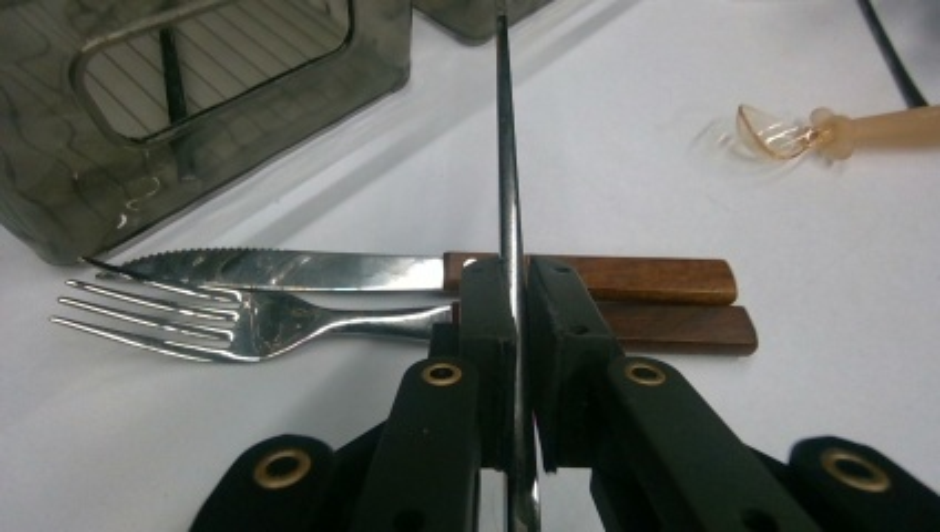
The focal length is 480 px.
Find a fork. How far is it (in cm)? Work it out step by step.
Position in the image: (260, 324)
Opposite edges: (245, 363), (254, 292)
Size in the image = sqrt((254 - 245)^2 + (363 - 292)^2) = 72 px
Physical size ≈ 2.2 cm
Distance = focal length * physical size / size in the image = 480 * 2.2 / 72 = 14.7 cm
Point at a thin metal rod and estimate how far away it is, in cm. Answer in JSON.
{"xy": [524, 502], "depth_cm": 7.7}
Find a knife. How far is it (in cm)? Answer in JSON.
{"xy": [621, 278], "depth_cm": 15.8}
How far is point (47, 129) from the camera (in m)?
0.118
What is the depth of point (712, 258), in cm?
16.3
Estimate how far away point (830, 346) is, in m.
0.165
